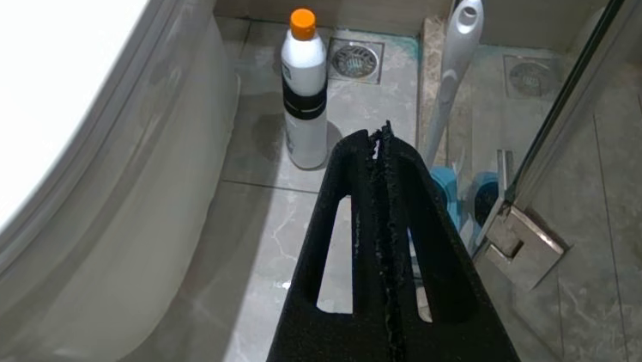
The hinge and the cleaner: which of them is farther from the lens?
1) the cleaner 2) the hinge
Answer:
1
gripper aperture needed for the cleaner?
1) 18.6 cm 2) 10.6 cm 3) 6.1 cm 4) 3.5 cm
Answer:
3
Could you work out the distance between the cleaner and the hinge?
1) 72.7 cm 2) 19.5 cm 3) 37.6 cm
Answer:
3
